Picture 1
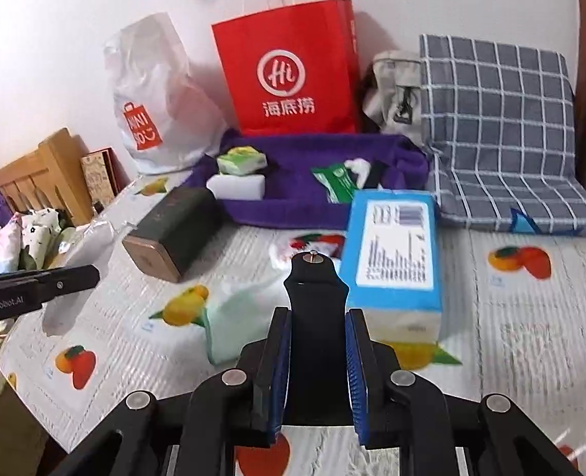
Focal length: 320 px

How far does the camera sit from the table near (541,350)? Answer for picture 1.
Maybe 21.0 cm.
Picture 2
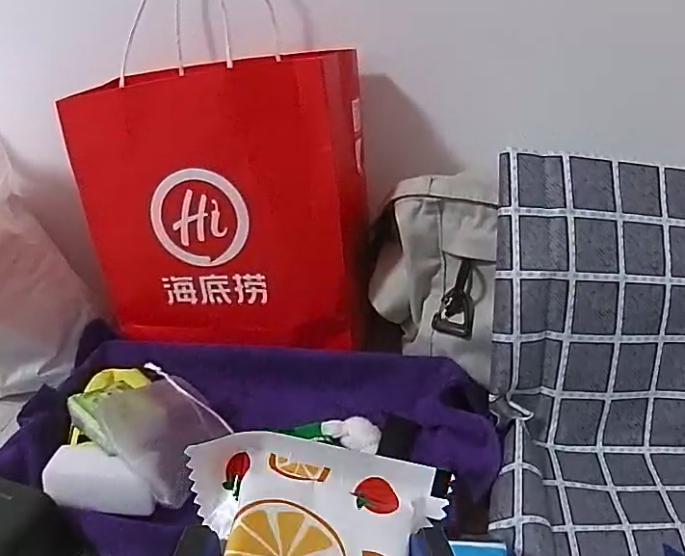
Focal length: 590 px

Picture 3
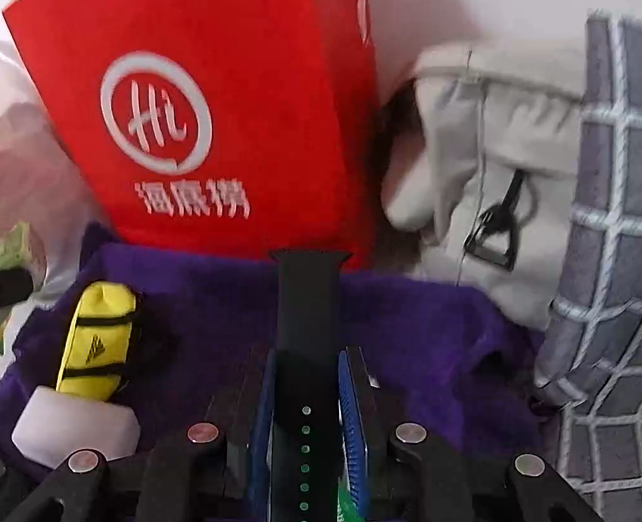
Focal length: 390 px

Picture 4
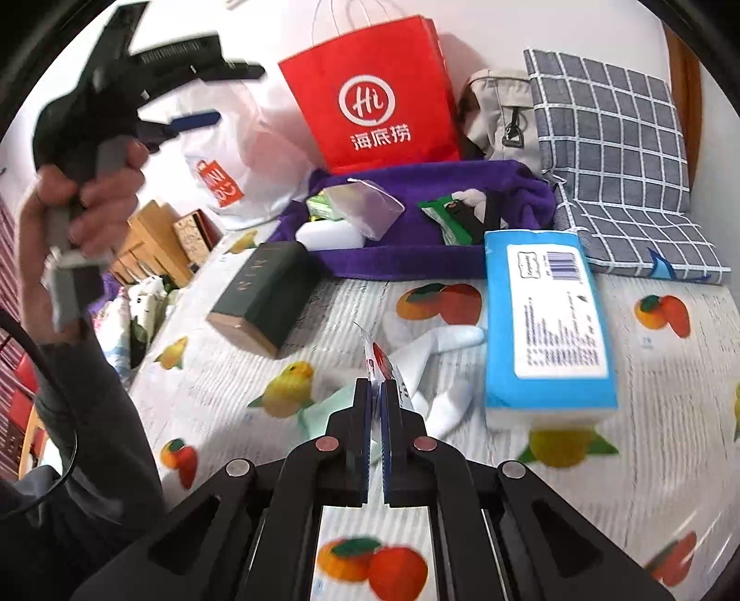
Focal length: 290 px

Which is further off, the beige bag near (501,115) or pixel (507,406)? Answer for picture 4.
Looks like the beige bag near (501,115).
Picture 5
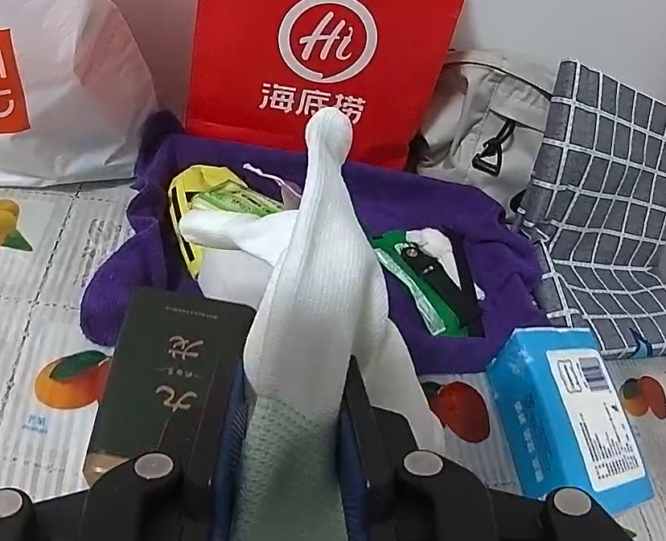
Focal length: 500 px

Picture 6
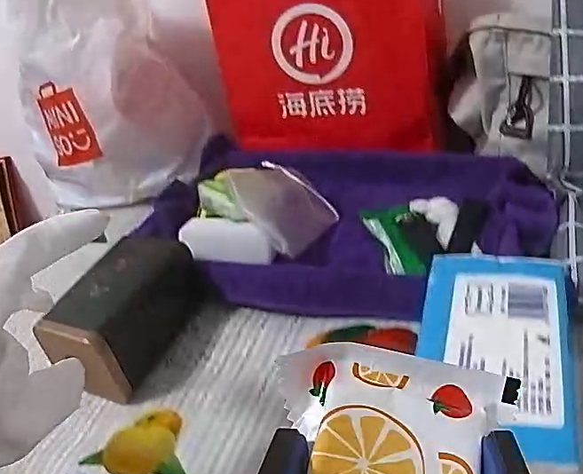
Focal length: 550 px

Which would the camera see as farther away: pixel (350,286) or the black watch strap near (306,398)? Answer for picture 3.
My answer is pixel (350,286).
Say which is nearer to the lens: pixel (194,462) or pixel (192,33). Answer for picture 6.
Pixel (194,462).
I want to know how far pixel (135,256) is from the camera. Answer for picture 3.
Estimated at 31.3 cm.
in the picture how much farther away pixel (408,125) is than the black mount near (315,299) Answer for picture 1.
About 34.8 cm further away.
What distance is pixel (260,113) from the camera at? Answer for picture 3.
19.9 cm.
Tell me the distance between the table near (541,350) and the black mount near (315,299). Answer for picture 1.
About 24.9 cm, straight-line.
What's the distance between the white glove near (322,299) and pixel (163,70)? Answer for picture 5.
Best guess: 48.0 cm.
